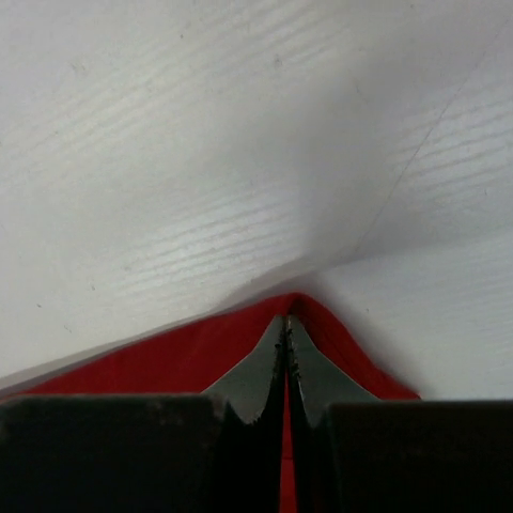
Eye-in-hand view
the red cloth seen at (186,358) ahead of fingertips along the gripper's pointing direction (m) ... 0.009
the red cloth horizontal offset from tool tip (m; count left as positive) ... +0.047
